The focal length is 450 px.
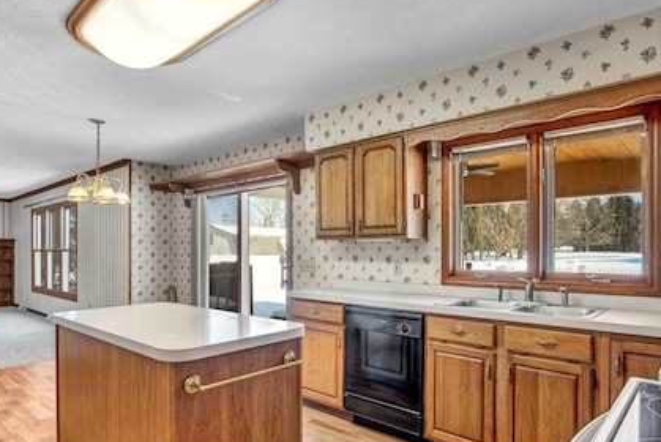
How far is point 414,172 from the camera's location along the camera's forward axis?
3323 millimetres

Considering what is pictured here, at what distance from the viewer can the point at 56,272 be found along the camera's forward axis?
7.86m

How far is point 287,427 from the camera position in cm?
182

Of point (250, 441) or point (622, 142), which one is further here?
point (622, 142)

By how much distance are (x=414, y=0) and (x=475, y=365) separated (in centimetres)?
193

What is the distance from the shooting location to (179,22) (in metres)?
2.31

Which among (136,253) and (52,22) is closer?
(52,22)

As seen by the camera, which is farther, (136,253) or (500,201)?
(136,253)

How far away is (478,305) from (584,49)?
63.3 inches

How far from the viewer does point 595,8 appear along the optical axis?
2363 millimetres

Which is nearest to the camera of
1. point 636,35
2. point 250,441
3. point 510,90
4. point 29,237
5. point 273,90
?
point 250,441

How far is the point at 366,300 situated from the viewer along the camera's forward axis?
307cm

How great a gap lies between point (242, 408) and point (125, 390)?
0.47m

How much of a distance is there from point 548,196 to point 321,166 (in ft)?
5.77

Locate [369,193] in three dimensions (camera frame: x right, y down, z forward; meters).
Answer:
(0.30, -0.19, 3.44)

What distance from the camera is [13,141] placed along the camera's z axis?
4.86 metres

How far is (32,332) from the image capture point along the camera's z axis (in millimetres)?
6665

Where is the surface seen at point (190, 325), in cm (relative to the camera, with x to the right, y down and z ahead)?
(-62, 47, 195)

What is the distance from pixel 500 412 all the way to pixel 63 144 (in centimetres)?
503

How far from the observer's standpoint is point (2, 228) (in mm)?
9671

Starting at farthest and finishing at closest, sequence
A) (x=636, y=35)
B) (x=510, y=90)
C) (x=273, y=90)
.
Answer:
(x=273, y=90) > (x=510, y=90) > (x=636, y=35)

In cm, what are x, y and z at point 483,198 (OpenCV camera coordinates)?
(109, -15, 324)

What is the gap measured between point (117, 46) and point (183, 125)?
179 cm
